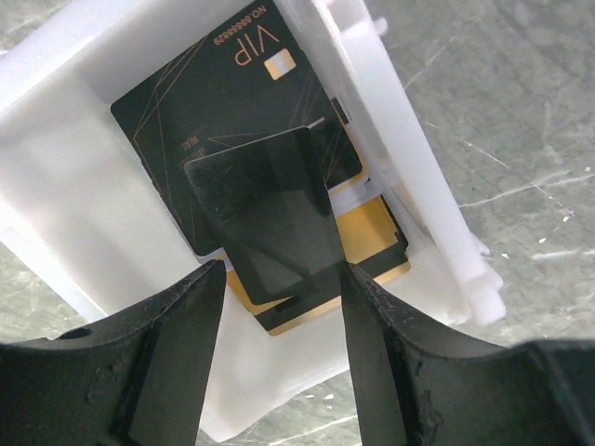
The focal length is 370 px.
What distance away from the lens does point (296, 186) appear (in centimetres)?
15.3

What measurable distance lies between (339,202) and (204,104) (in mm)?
72

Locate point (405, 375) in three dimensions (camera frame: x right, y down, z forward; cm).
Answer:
(1.9, 2.7, 6.4)

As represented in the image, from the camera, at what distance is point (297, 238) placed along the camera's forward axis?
161 millimetres

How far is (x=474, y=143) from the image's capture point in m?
0.176

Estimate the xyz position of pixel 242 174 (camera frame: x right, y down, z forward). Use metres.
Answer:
(-0.022, -0.021, 0.150)

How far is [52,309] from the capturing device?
21.3cm

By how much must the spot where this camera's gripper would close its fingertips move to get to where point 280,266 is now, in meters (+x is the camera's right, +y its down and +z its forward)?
(-0.009, 0.000, 0.015)

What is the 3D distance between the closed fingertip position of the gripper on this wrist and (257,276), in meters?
0.025

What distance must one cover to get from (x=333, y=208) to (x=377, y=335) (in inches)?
3.46

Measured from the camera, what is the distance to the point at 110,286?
0.126 meters

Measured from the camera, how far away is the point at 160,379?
0.273 ft

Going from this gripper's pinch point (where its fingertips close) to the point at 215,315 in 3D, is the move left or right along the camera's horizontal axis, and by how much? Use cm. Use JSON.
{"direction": "left", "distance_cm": 3.1}

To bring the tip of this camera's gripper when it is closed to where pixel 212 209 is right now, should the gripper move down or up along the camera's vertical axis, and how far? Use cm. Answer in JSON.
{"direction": "up", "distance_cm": 2.5}

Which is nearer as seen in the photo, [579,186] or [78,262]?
[78,262]

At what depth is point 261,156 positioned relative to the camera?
5.83 inches

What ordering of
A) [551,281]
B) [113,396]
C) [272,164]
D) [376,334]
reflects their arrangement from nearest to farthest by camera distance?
[113,396]
[376,334]
[272,164]
[551,281]

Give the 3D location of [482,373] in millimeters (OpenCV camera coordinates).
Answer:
(22, 17, 42)

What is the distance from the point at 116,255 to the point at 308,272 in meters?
0.080

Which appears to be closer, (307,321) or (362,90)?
(362,90)

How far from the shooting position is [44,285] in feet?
0.676

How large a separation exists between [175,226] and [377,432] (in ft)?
0.401

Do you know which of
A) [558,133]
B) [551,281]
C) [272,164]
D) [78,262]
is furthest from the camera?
[551,281]

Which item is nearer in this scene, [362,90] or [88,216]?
[362,90]

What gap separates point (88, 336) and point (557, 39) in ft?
0.677

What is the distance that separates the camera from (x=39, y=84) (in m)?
0.089

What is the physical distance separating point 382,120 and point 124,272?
0.105m
